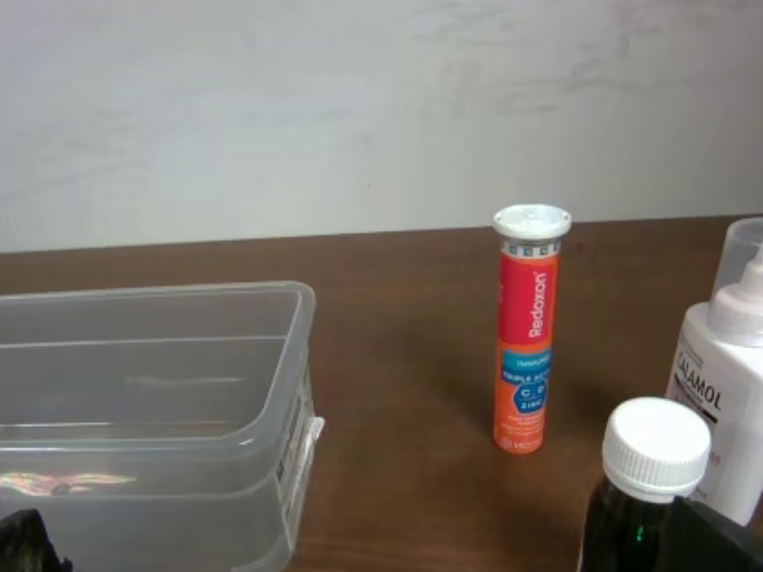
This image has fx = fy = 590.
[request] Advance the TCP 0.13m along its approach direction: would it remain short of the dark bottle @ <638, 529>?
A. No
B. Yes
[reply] A.
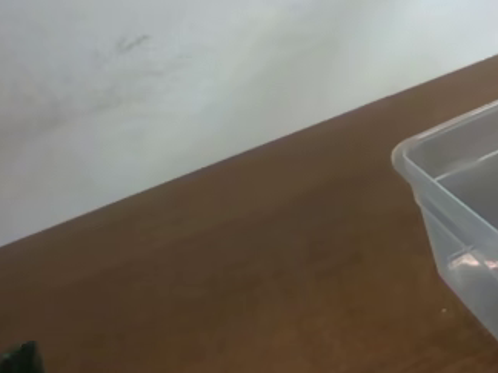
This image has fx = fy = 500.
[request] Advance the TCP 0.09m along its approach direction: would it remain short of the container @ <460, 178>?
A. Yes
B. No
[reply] A.
